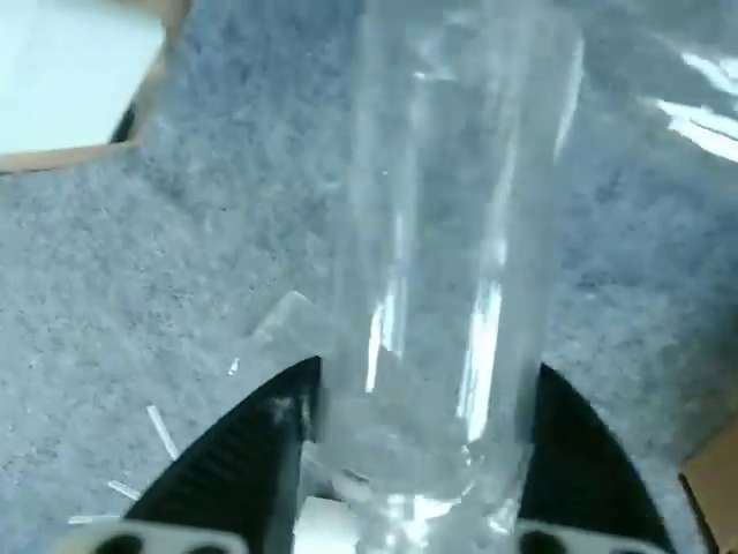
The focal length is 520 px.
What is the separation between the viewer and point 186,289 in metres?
0.189

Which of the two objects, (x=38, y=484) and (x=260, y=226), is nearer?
(x=260, y=226)

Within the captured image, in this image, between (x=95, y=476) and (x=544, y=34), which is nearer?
(x=544, y=34)

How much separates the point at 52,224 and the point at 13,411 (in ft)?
0.300

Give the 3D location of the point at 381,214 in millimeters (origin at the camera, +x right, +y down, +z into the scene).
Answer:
(0, -20, 165)

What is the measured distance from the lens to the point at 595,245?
0.527 ft

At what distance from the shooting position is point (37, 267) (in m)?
0.196

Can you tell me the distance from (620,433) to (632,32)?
0.126 metres

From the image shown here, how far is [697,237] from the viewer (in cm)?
15.5

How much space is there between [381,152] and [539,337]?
0.078m

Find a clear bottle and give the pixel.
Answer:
(461,231)

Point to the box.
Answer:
(82, 156)

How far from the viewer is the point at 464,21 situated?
142mm

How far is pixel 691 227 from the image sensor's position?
154 mm

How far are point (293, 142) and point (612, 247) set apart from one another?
10.5 centimetres

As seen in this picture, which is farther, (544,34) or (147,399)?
(147,399)

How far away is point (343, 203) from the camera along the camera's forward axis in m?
0.170

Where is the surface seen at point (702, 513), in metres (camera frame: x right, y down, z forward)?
(0.096, 0.071, 0.156)

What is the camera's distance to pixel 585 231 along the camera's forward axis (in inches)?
6.29
